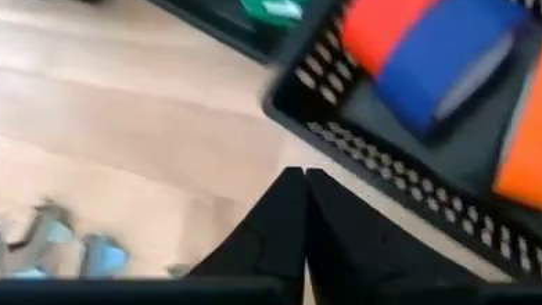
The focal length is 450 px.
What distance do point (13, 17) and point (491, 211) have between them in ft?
1.139

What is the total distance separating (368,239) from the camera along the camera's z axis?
0.072m

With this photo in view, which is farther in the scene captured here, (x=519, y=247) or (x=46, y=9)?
(x=46, y=9)

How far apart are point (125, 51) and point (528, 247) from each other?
245 mm

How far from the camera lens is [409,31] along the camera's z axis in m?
0.164

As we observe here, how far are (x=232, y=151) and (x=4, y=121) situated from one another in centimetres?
18.8

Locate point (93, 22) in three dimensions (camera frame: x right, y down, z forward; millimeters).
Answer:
(-122, -89, 299)

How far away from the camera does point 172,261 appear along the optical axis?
0.837ft

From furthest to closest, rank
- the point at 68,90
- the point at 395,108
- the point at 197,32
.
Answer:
the point at 68,90
the point at 197,32
the point at 395,108

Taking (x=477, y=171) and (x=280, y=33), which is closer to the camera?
(x=477, y=171)

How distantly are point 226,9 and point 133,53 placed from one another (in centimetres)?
7.0

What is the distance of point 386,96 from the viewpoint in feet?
0.595

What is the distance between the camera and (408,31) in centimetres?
16.4

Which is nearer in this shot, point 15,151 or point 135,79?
point 135,79

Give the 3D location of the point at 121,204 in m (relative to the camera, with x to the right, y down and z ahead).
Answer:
(-0.090, 0.031, 0.273)

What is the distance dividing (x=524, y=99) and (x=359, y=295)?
0.391 feet

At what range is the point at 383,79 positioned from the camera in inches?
6.95

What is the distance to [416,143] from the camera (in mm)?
211

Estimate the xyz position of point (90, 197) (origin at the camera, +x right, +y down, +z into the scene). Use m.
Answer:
(-0.113, 0.028, 0.282)

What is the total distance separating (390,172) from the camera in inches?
7.44

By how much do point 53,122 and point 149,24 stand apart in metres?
0.096

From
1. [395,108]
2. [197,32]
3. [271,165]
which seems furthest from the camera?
[197,32]

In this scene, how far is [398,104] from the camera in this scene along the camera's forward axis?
178 millimetres
